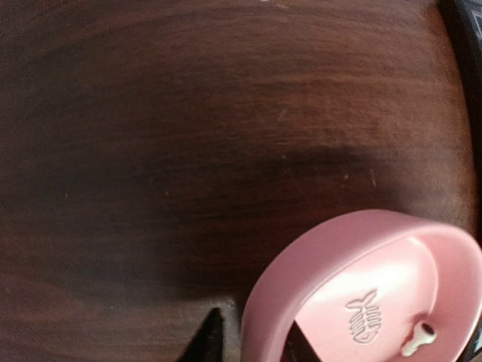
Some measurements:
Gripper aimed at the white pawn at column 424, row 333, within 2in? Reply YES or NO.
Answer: NO
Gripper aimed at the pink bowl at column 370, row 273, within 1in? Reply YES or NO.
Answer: NO
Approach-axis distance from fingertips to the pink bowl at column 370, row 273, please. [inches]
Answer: 0.7in
